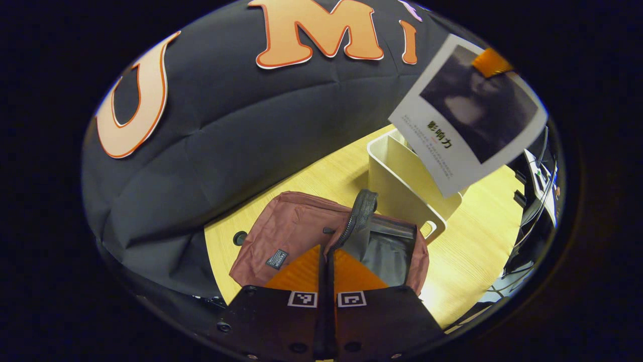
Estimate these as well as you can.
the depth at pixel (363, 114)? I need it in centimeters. I'd estimate 50.5 cm.
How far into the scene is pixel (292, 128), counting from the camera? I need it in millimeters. Approximately 385 mm.
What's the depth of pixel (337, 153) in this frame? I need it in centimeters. Its depth is about 61.5 cm.
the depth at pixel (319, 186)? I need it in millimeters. Somewhere near 528 mm.
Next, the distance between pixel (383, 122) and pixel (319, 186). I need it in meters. It's about 0.427 m.
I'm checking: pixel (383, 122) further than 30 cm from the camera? yes
